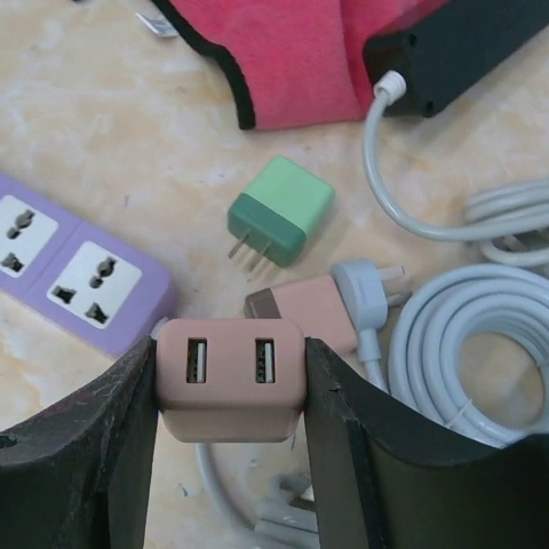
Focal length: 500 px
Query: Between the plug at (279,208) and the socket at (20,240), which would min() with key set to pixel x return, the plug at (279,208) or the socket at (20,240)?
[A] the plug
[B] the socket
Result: B
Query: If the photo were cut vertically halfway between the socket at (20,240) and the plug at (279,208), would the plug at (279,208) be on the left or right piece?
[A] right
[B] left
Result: A
